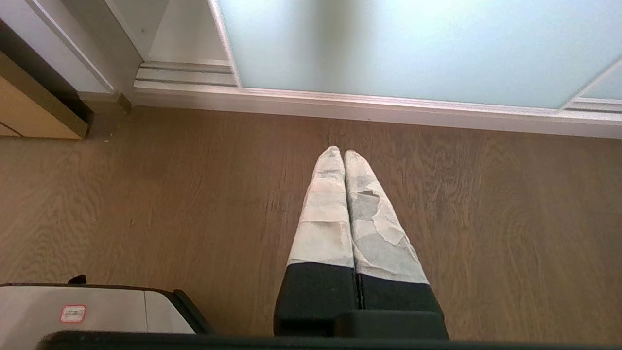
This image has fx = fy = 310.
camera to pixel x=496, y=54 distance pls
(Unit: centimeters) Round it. Approx. 64 cm.
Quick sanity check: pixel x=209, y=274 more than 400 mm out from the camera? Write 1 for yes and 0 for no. 1
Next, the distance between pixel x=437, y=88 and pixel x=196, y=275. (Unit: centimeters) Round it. Approx. 71 cm.
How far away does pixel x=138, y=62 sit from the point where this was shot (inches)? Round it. Approx. 32 in.
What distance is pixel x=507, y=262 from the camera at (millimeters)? Approx. 726 mm.
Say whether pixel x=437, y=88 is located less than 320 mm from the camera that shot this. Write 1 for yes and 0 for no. 0
